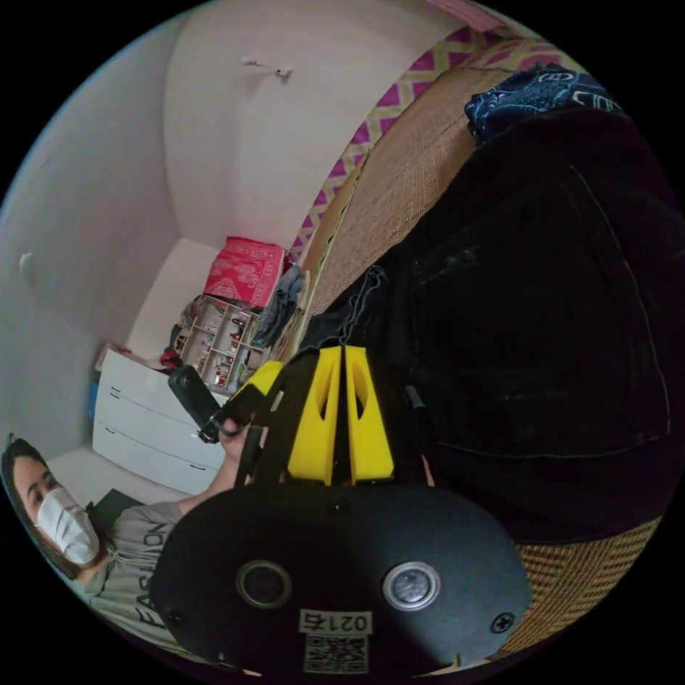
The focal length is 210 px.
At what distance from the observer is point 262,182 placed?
6.224 feet

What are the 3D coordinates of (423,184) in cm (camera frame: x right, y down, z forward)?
(17.2, -33.8, 35.0)

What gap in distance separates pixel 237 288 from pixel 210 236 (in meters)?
1.23

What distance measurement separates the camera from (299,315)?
36.23 inches

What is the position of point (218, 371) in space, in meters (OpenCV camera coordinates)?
(-1.999, 0.448, 2.972)

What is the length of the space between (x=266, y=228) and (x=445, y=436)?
3.27m

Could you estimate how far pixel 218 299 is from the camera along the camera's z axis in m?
2.96

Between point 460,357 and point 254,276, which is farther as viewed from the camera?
point 254,276

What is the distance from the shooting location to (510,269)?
12.7cm

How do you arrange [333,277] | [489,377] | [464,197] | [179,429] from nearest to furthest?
[489,377] < [464,197] < [333,277] < [179,429]

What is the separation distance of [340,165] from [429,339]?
2.22 metres

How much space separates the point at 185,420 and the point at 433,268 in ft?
10.00

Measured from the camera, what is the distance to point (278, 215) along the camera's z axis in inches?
93.95

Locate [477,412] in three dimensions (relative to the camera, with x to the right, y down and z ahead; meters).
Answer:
(0.100, 0.051, 0.128)

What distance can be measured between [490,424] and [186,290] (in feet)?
13.34

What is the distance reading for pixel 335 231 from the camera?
39.96 inches

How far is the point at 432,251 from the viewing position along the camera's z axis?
0.738 ft

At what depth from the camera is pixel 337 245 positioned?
83.8 centimetres

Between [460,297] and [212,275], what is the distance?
11.528ft

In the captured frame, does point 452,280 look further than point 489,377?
Yes

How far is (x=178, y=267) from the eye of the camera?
114.48 inches

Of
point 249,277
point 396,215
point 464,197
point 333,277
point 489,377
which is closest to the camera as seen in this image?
point 489,377

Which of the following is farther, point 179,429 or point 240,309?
point 240,309
